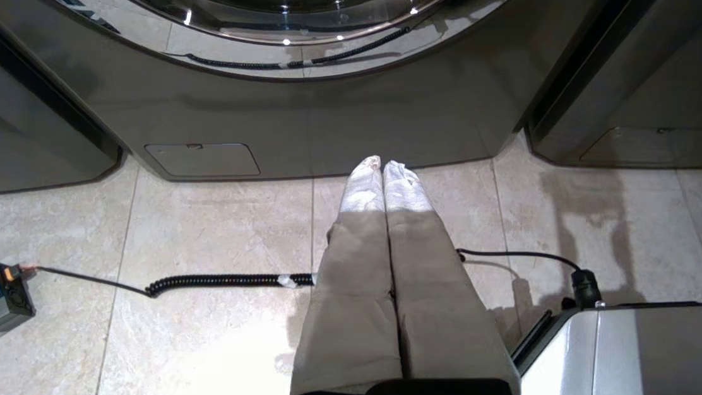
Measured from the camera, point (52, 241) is 72.3 centimeters away.
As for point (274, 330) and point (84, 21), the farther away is point (274, 330).
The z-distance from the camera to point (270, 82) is 49.7 centimeters.
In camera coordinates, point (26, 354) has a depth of 66.1 centimeters.
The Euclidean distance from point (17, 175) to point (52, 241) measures 12.8 centimeters.
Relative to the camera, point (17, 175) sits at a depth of 70.1 centimeters.
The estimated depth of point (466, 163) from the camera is 77.2 centimeters.
